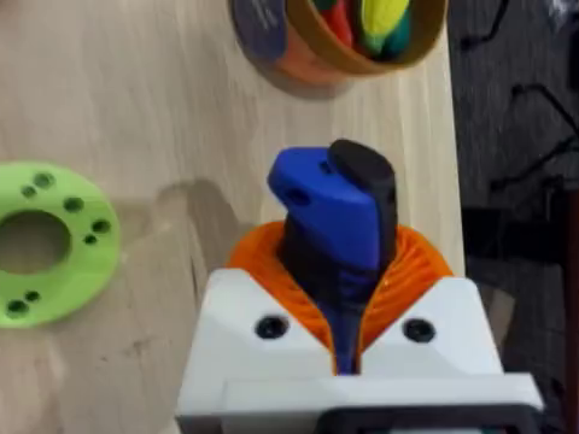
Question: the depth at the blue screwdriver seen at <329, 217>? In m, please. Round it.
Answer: 0.15m.

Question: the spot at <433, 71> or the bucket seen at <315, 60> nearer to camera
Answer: The bucket seen at <315, 60>.

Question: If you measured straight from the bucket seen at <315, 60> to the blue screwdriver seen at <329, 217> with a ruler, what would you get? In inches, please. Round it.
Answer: 7in.

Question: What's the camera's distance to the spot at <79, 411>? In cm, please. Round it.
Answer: 28cm.

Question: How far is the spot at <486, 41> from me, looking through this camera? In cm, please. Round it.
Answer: 194cm.

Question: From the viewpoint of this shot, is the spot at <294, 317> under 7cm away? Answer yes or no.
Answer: No.

